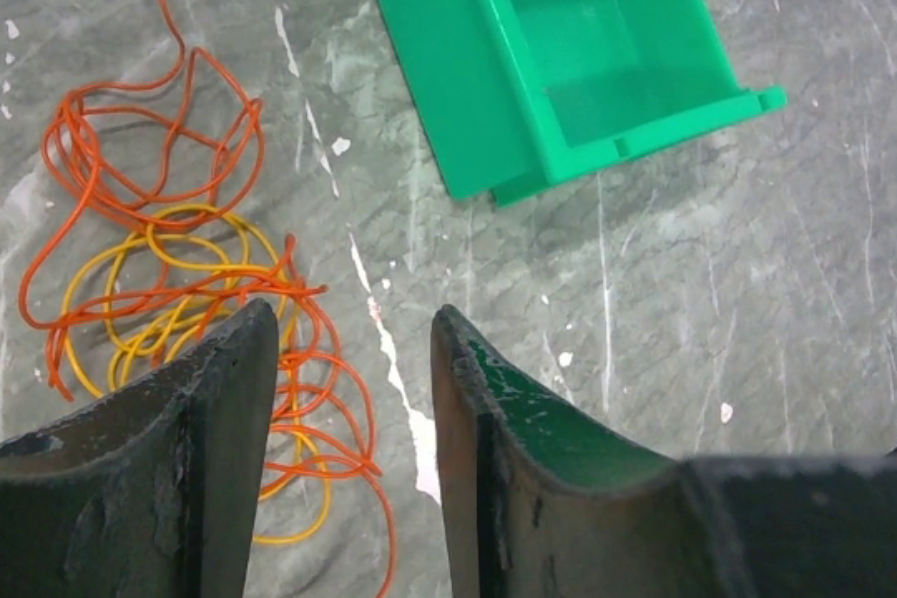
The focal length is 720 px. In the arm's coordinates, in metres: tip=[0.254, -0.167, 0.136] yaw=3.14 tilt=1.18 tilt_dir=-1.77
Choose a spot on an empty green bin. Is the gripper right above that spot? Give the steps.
Empty green bin: pixel (460, 50)
Where the gripper would land: (210, 353)
Error right in the image ≈ 0.076 m
Error up in the image ≈ 0.115 m
Image right, in the arm's axes = (cos(yaw), sin(yaw)) = (cos(3.14), sin(3.14)) = (-1.000, 0.002)
Image up, in the arm's axes = (-sin(yaw), cos(yaw)) = (-0.002, -1.000)
Move = error right × image right + error up × image up = 0.076 × (-1.000, 0.002) + 0.115 × (-0.002, -1.000) = (-0.076, -0.115) m
Goal = tip + move = (0.254, -0.167) + (-0.076, -0.115) = (0.178, -0.282) m
Distance to move = √((-0.076)² + (-0.115)²) = 0.138 m
Lined up (within 0.02 m)? 0.138 ≥ 0.02, so no
